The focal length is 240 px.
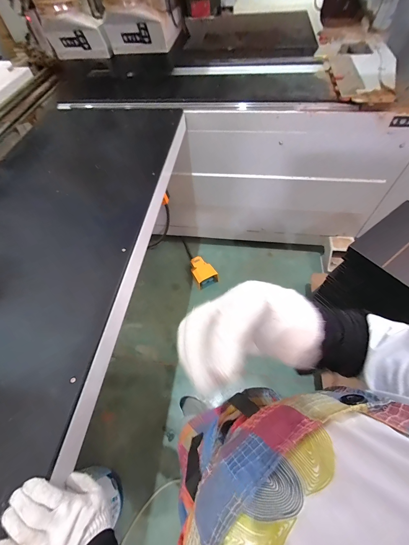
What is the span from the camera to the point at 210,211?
1.498m

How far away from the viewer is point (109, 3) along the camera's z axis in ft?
2.785

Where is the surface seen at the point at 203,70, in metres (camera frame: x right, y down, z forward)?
(-0.005, -0.986, 1.159)

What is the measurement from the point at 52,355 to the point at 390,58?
1.678m

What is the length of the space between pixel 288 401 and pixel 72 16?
1381 mm

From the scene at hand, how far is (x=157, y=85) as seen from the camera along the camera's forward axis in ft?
3.691

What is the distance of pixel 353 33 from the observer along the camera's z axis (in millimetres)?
1424

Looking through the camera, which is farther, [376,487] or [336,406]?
[336,406]

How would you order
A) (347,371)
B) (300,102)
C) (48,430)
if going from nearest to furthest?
(347,371) < (48,430) < (300,102)

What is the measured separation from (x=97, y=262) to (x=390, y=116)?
1182 mm

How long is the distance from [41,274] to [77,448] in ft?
1.245

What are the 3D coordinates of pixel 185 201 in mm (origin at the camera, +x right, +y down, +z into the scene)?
(-118, -426, 1433)

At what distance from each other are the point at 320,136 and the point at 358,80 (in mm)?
236

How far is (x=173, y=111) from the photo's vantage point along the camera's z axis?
0.925 meters

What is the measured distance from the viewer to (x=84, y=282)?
57.4cm

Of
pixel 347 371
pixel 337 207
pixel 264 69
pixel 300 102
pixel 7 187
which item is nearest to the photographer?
pixel 347 371

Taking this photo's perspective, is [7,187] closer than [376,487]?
No

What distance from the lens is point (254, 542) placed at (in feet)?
0.556

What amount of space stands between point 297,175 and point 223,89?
20.86 inches

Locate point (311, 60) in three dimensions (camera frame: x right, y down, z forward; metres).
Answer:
(0.527, -1.045, 1.170)

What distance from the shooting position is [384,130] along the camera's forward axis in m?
0.977

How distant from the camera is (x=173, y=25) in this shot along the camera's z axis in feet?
3.375

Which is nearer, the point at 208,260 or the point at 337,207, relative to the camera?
the point at 337,207
